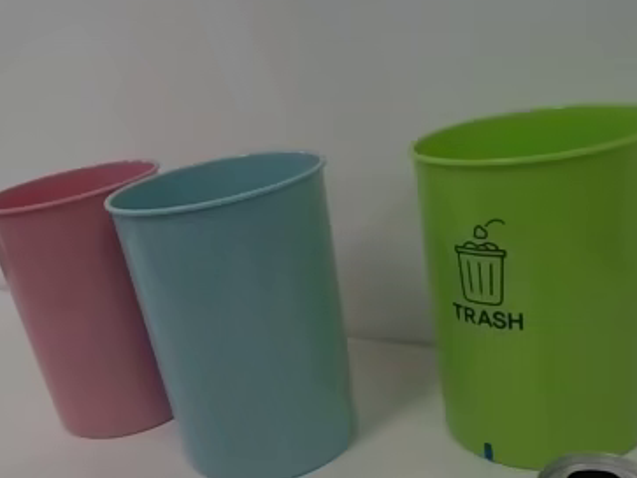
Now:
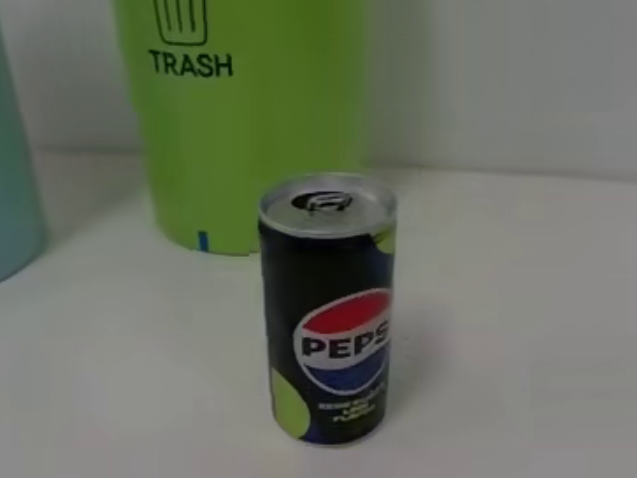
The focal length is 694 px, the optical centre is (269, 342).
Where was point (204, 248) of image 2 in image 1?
[489, 457]
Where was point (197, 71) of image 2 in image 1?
[492, 323]
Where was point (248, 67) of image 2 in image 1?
[538, 326]
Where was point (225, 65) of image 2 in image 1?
[517, 321]
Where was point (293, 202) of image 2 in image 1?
out of view
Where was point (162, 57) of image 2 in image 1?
[463, 309]
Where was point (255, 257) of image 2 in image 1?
[535, 471]
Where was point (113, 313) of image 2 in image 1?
out of view
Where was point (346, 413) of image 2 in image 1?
out of view
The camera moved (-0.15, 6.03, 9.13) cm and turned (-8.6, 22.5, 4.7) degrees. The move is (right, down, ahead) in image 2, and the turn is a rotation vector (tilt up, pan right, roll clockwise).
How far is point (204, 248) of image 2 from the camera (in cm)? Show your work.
Match in image 1: (489, 457)
Lens distortion: small
With the camera's turn undone = (489, 457) rotated by (8.6, -22.5, -4.7) degrees = (212, 341)
Disparity in y = 341 - 248 = 93 px
Pixels from centre = 341 - 342 = -1 px
Depth = (focal length · move down - pixels from centre · move ahead) / disparity = (694 · 6.03 - (-1) · 9.13) / 93 = (4184.82 - (-9.13)) / 93 = 4193.95 / 93 = 45.1 cm
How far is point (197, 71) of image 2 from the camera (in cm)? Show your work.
Match in image 1: (492, 323)
Lens distortion: small
With the camera's turn undone = (492, 323) rotated by (8.6, -22.5, -4.7) degrees = (207, 213)
Disparity in y = 213 - 71 = 142 px
Pixels from centre = 213 - 342 = -129 px
Depth = (focal length · move down - pixels from centre · move ahead) / disparity = (694 · 6.03 - (-129) · 9.13) / 142 = (4184.82 - (-1177.77)) / 142 = 5362.59 / 142 = 37.8 cm
